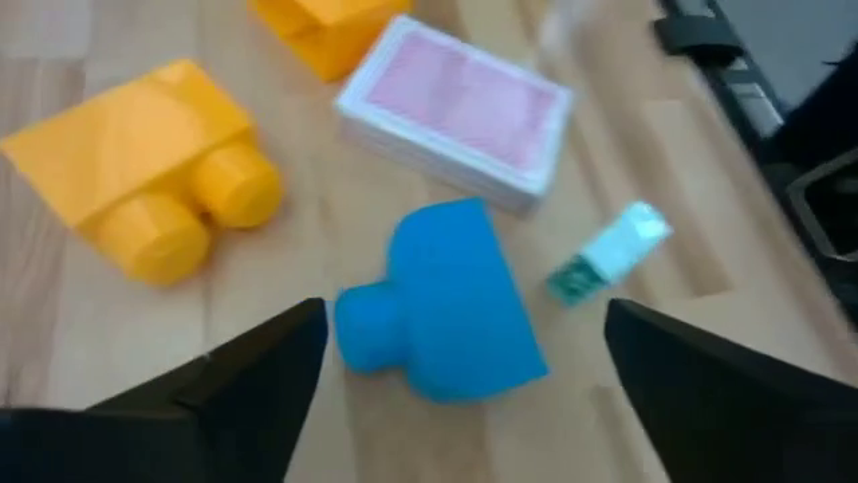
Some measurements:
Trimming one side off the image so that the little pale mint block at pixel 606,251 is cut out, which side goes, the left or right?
Right.
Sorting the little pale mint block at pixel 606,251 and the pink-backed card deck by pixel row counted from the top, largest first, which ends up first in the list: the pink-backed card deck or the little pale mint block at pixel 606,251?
The little pale mint block.
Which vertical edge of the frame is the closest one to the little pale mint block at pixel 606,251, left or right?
Right.
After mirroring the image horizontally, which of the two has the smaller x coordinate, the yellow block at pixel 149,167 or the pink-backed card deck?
The pink-backed card deck.
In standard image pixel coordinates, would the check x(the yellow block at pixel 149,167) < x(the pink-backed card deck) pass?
Yes.
